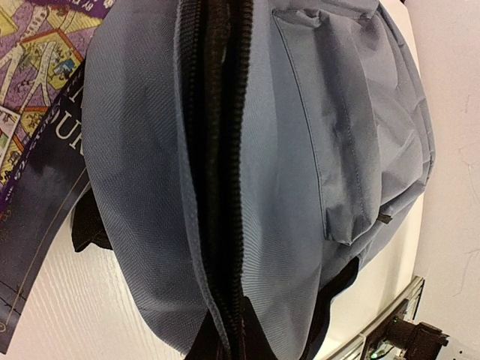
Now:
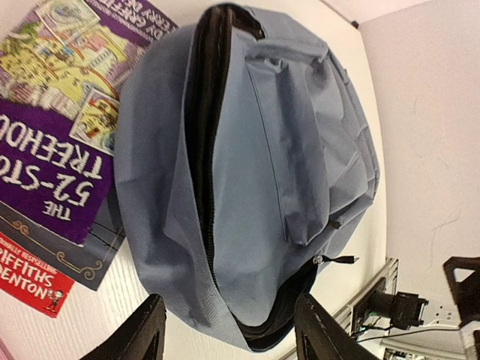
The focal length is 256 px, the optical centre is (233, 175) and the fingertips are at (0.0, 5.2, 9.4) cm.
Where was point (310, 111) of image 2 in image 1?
[360, 77]
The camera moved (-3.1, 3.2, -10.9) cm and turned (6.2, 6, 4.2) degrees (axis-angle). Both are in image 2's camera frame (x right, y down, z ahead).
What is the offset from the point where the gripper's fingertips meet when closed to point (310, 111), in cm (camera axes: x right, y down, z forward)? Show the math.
In image 1: (360, 77)
Lens distortion: too large to triangulate
Estimated depth ≈ 26.7 cm
Right of the camera ≈ 8.4 cm
Down from the camera ≈ -7.0 cm
Offset = (right, down, depth) - fingertips = (8.4, -7.0, 26.7) - (0.0, 5.2, 9.4) = (8.4, -12.2, 17.3) cm
Between the fingers? no
